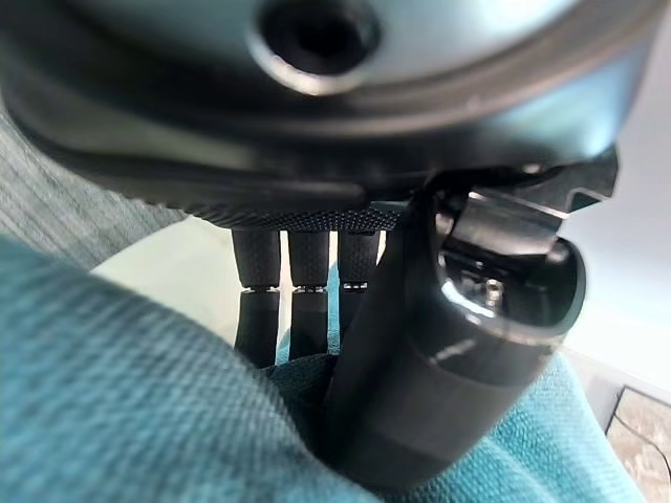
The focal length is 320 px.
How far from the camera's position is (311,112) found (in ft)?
0.163

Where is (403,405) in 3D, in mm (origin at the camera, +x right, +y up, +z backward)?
(10, -28, -64)

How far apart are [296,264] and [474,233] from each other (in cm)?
8.8

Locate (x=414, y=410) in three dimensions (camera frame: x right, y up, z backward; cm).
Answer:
(1.3, -2.9, -6.3)

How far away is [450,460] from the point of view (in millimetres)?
69

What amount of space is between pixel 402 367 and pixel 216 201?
0.165 ft

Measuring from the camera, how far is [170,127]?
5.1 cm

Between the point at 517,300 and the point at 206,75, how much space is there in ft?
0.208

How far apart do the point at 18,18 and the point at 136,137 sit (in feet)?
0.064

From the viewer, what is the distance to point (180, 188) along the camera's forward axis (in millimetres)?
62

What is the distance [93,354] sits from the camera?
46 millimetres

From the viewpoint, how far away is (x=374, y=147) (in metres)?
0.053

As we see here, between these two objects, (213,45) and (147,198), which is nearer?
(213,45)

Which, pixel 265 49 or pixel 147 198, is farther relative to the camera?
pixel 147 198

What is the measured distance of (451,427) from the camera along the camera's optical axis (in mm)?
63

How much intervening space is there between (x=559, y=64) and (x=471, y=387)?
52mm

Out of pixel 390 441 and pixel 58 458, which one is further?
pixel 390 441

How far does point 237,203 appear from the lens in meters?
0.068

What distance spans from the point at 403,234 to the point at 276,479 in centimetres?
5.0

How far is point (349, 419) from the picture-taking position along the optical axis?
74mm

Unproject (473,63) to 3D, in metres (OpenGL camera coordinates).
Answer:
(0.018, 0.029, -0.046)
